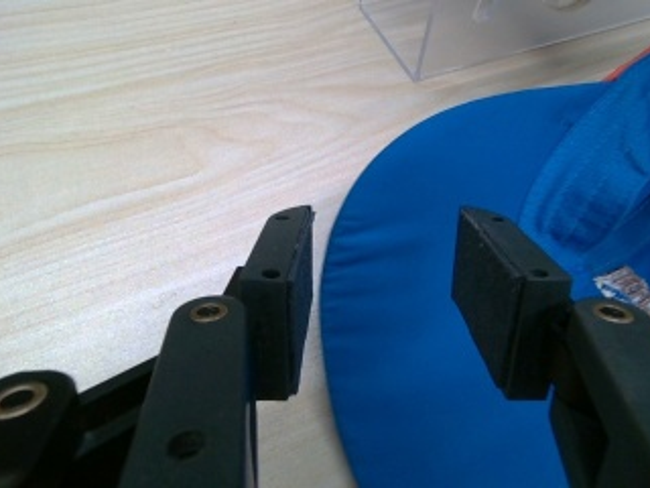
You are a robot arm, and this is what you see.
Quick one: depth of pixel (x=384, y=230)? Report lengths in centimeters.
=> About 16.9 centimetres.
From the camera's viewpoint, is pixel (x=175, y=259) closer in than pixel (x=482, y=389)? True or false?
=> False.
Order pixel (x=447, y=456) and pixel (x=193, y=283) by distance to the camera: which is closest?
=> Pixel (x=447, y=456).
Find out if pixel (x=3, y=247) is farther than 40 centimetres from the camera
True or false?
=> False.
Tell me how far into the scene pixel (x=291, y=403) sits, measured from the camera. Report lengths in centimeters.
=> About 14.0 centimetres.
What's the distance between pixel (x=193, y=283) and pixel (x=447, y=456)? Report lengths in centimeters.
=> About 10.1 centimetres.
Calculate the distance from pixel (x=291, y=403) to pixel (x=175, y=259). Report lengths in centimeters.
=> About 6.6 centimetres.
